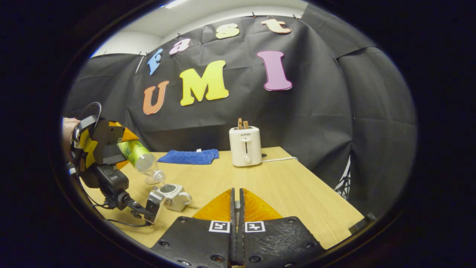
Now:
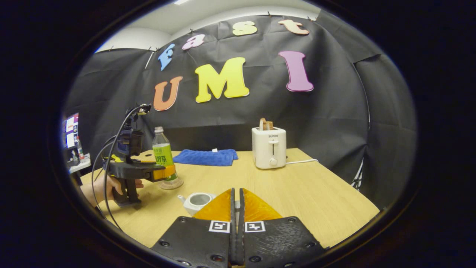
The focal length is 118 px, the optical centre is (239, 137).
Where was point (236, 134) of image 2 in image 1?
[218, 134]
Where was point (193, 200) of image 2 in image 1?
[164, 190]
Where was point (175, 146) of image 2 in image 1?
[164, 147]
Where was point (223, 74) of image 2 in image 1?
[204, 77]
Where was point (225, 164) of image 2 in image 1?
[205, 163]
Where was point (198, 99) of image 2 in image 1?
[182, 103]
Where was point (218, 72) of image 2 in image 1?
[201, 75]
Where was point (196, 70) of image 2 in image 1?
[181, 75]
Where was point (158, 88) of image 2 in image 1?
[147, 92]
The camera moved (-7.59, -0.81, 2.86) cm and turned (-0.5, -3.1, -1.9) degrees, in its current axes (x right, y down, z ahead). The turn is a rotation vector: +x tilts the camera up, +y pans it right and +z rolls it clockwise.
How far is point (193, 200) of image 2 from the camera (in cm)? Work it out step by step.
Same point in image 1: (164, 190)
Lens distortion: too large to triangulate
Depth ≈ 18.9 cm
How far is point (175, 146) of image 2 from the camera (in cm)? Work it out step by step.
Same point in image 1: (164, 147)
Lens distortion: too large to triangulate
Depth ≈ 80.5 cm
